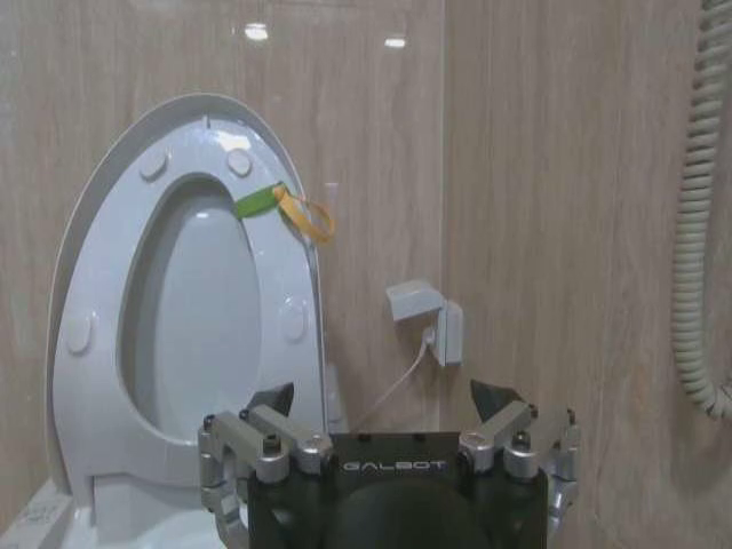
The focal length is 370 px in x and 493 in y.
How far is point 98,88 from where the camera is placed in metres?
0.763

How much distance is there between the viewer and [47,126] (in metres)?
0.752

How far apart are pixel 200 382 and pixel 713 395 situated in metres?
0.609

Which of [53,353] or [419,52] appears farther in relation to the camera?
[419,52]

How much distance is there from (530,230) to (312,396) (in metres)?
0.354

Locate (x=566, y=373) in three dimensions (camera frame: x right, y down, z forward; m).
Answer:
(0.241, 0.083, 0.446)

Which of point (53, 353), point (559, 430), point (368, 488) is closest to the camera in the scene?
point (368, 488)

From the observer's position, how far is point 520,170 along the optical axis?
0.544m

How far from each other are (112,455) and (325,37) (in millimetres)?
725

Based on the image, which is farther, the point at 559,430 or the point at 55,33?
the point at 55,33

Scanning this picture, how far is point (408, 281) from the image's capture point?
35.36 inches

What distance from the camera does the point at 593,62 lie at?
39.5cm

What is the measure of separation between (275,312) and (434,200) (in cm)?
51.0

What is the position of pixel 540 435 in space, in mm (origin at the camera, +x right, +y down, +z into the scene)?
(65, 43, 139)

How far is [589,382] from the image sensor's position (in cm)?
40.7

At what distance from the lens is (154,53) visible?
0.776 meters

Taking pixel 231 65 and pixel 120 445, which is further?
pixel 231 65

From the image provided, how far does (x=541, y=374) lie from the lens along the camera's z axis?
497 millimetres

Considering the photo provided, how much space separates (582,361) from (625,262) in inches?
4.01

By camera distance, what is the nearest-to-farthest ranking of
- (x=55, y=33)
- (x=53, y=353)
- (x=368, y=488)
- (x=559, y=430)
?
(x=368, y=488), (x=559, y=430), (x=53, y=353), (x=55, y=33)

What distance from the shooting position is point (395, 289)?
2.817 ft

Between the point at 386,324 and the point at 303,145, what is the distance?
1.218 feet

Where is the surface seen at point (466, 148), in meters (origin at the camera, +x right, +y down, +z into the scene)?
(0.200, -0.205, 0.754)
